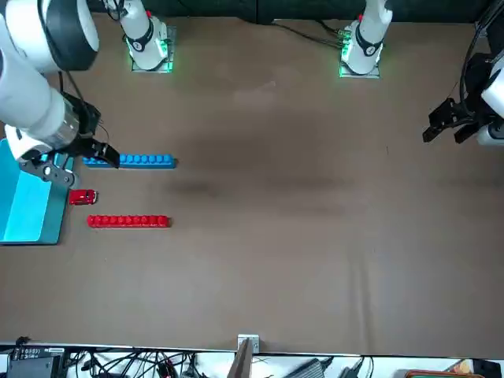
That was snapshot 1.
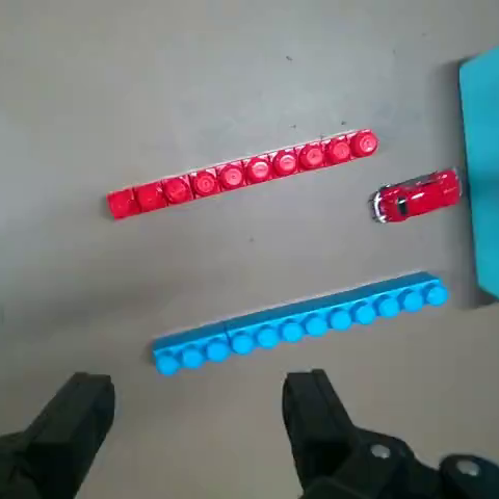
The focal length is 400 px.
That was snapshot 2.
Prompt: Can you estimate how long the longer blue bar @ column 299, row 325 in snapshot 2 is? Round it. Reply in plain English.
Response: Approximately 0.38 meters.

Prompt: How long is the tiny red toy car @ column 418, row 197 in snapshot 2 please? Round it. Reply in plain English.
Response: Best guess, 0.11 meters.

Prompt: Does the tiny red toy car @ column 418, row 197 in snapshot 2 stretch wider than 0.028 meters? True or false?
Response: true

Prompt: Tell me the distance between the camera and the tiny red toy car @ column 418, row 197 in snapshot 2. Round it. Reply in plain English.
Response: 0.49 meters, roughly.

